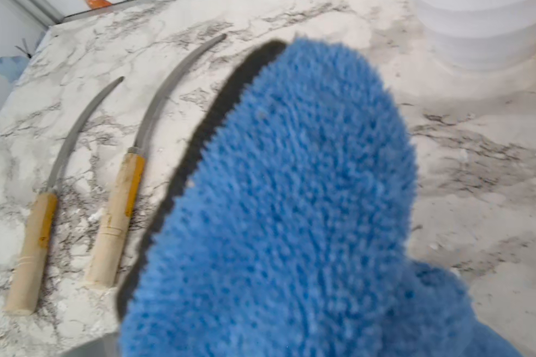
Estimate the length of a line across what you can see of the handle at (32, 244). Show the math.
Actual size ≈ 12.5 cm
Opposite edges: (19, 314), (43, 193)
Apparent size = √((43 - 19)² + (314 - 193)²) = 123 px
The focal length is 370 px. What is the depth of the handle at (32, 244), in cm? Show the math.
Depth = focal length × actual size / apparent size = 370 × 12.5 / 123 = 37.6 cm
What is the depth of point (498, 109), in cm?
25.5
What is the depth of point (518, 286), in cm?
20.9
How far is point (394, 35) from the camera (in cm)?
32.1
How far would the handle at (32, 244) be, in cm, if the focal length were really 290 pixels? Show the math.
Depth = focal length × actual size / apparent size = 290 × 12.5 / 123 = 29.5 cm
